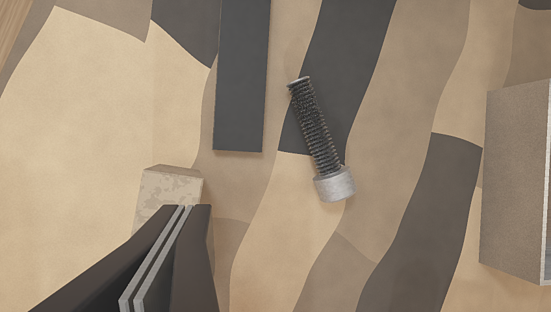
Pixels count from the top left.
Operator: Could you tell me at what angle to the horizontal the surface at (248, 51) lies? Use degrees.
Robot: 0
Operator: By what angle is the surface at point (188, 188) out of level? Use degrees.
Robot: 0
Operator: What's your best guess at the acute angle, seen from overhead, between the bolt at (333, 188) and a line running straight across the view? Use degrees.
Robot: 68
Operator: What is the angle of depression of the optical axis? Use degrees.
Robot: 75
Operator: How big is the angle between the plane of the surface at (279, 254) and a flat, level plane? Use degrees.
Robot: 0
